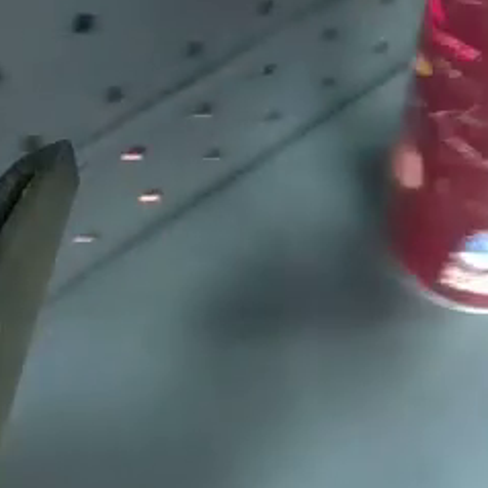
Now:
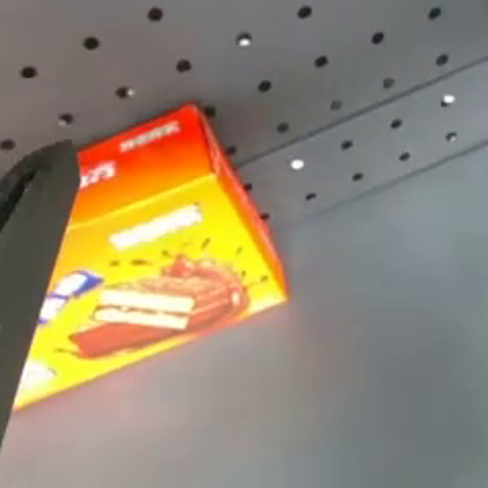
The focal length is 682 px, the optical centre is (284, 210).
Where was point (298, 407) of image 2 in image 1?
out of view
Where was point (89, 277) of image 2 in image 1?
out of view
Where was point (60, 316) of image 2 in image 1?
out of view
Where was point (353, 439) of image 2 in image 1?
out of view
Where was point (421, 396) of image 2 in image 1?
out of view
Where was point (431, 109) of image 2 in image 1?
hidden
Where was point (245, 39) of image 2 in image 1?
out of view
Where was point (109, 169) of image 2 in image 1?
out of view
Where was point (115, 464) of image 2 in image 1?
out of view
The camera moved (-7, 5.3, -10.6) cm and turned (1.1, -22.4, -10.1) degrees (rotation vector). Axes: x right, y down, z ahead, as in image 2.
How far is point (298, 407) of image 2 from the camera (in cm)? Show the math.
Same point in image 1: out of view, so can't triangulate
Depth ~ 28.9 cm
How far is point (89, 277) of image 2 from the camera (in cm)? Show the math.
Same point in image 1: out of view, so can't triangulate
Depth ~ 26.6 cm
